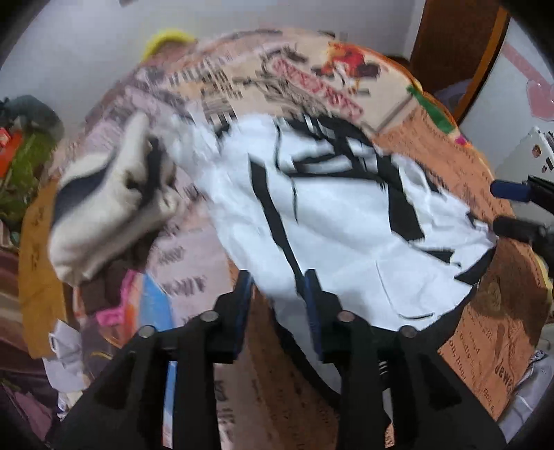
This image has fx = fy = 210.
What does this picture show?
A white and black garment lies spread out on a patterned cover, with a bundle of folded cloth to its left and dark gripper fingers in the foreground.
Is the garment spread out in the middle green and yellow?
No, it's white and black.
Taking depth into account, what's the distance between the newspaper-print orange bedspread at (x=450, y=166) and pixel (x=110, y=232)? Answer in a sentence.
The vector from the newspaper-print orange bedspread at (x=450, y=166) to pixel (x=110, y=232) has a length of 45.6 cm.
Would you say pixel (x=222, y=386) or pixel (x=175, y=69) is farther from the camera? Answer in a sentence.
Of pixel (x=222, y=386) and pixel (x=175, y=69), the more remote from the camera is pixel (x=175, y=69).
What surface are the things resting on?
They are resting on a colourful bedspread printed with lettering.
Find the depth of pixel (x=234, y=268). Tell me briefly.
The camera's distance to pixel (x=234, y=268) comes out to 18.6 cm.
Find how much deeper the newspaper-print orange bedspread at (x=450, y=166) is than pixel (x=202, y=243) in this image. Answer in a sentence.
The difference in camera distance, the newspaper-print orange bedspread at (x=450, y=166) minus pixel (x=202, y=243), is 4.0 cm.
